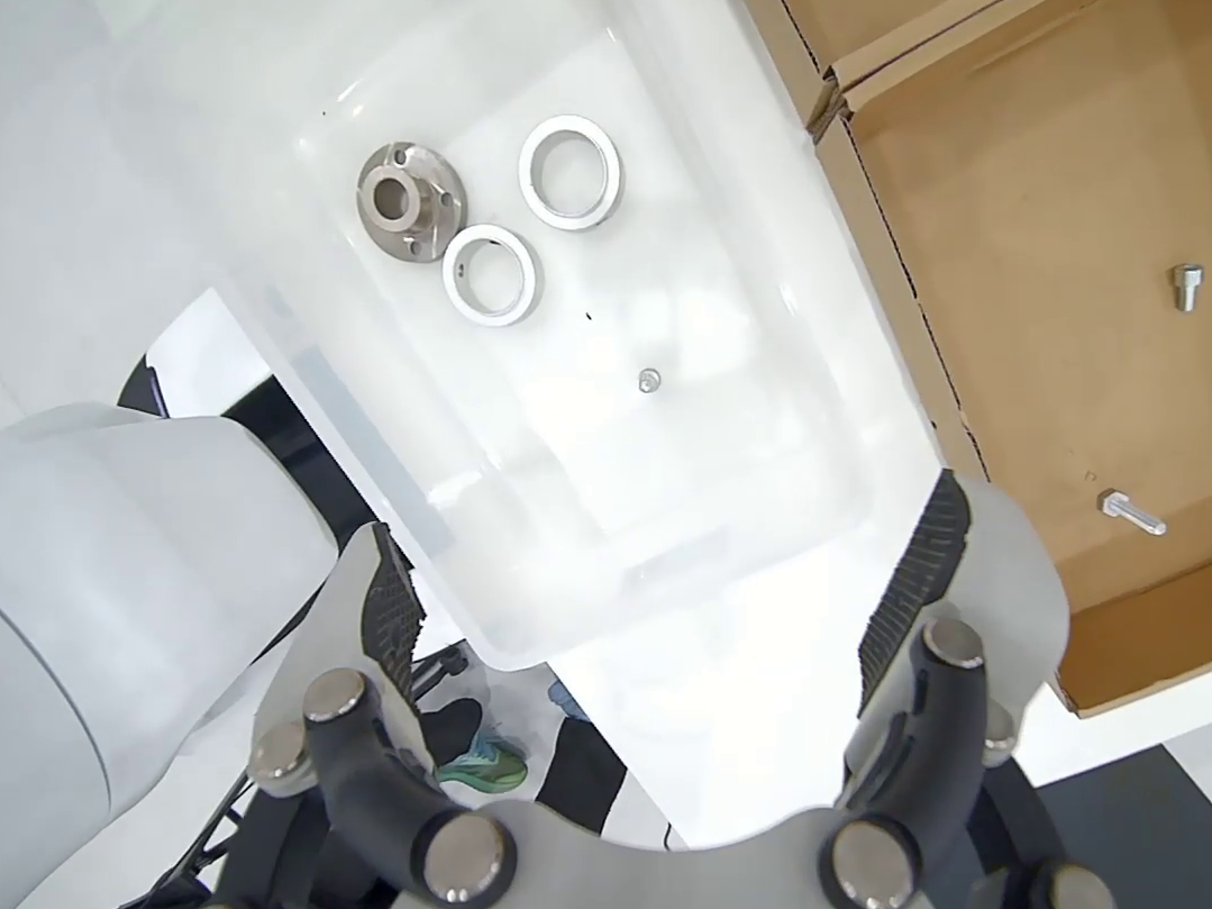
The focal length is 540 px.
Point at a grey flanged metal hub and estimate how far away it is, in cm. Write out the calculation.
Position in the image: (440, 200)
Edge pixels: (378, 247), (442, 157)
Apparent size = √((442 - 378)² + (247 - 157)²) = 110 px
Real size ≈ 5.6 cm
Distance = focal length · real size / apparent size = 540 · 5.6 / 110 = 27.5 cm
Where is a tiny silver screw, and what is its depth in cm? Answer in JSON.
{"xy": [647, 379], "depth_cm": 29.6}
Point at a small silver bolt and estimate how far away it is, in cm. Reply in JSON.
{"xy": [1185, 284], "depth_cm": 24.8}
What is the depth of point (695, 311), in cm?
28.1
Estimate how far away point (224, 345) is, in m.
0.667
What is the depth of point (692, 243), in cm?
26.8
